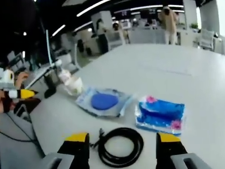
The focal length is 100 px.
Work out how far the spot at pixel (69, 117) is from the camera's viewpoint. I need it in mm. Roughly 315 mm from the viewpoint.
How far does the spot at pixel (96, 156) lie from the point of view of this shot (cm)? Roughly 18.0 cm.
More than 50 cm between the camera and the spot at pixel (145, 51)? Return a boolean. True
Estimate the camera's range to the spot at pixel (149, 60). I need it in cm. Maybe 54.3 cm.
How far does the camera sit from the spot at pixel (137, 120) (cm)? The depth is 23.2 cm.
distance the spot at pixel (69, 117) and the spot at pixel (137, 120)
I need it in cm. I get 24.3 cm.
